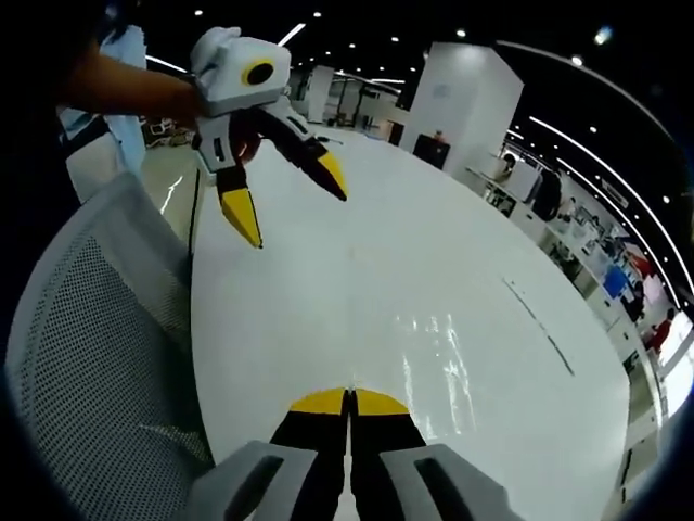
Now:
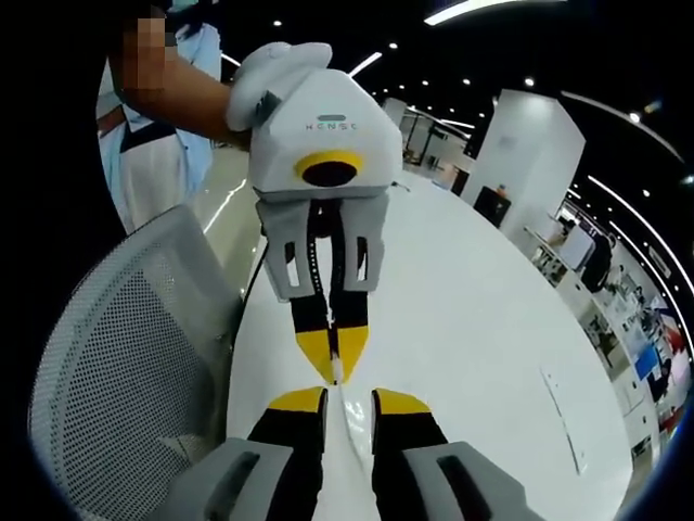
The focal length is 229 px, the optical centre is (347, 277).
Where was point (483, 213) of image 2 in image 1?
[423, 158]
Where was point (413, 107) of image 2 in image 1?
[341, 72]
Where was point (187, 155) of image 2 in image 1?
[122, 149]
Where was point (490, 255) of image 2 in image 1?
[433, 189]
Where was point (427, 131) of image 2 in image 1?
[358, 93]
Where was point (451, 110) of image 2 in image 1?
[381, 68]
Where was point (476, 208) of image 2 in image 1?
[415, 154]
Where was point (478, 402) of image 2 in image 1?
[448, 311]
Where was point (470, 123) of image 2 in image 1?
[400, 78]
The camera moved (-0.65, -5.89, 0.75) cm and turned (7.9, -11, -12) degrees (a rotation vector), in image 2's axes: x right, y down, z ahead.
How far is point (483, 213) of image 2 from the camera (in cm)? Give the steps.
Same point in image 1: (423, 158)
Lens distortion: too large to triangulate
Depth by eye ≈ 218.8 cm
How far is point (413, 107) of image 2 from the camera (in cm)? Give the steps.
Same point in image 1: (341, 72)
Lens distortion: too large to triangulate
Depth by eye ≈ 467.2 cm
